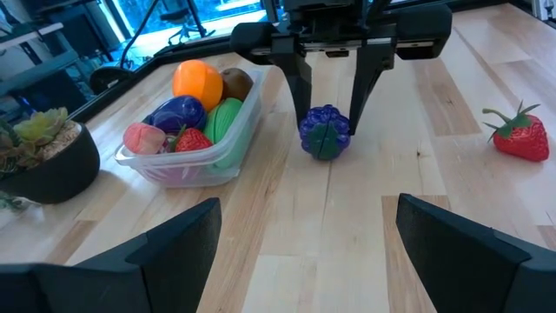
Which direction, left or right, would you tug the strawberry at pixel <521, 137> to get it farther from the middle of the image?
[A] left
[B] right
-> [B]
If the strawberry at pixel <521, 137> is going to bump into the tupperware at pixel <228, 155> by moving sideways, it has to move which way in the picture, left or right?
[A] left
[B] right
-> [A]
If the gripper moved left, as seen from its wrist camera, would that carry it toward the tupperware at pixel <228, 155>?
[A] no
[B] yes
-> [B]
